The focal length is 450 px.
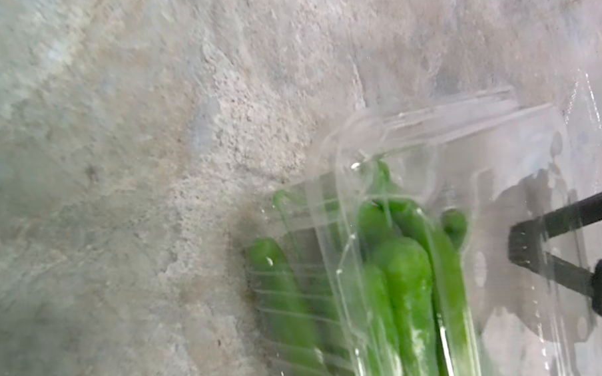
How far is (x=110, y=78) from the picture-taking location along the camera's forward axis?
127 millimetres

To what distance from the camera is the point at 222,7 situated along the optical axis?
6.26 inches

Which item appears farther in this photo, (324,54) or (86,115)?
(324,54)

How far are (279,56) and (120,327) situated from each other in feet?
0.355

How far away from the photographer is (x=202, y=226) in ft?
0.464

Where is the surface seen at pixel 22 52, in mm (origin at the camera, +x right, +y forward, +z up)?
(-70, 112, 32)

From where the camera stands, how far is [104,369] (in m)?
0.114

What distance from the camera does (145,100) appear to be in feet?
0.438

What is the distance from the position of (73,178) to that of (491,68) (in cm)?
29.0

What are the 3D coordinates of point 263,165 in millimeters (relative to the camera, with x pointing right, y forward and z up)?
(-14, 163, 7)

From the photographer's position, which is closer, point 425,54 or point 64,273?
point 64,273

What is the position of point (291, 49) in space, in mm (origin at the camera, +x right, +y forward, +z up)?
(-4, 181, 51)

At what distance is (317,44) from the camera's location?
19.3cm

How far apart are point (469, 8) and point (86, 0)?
0.257 metres

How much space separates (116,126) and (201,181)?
3.0 centimetres

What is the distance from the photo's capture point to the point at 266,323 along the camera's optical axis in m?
0.151

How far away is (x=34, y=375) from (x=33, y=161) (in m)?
0.049

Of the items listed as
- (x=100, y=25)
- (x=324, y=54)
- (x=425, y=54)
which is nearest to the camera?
(x=100, y=25)

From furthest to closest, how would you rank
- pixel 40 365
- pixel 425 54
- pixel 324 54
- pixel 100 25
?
pixel 425 54
pixel 324 54
pixel 100 25
pixel 40 365

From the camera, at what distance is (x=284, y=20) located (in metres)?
0.180

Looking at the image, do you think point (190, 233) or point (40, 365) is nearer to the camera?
point (40, 365)

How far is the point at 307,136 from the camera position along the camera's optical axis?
181mm

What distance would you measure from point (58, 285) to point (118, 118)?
0.150ft
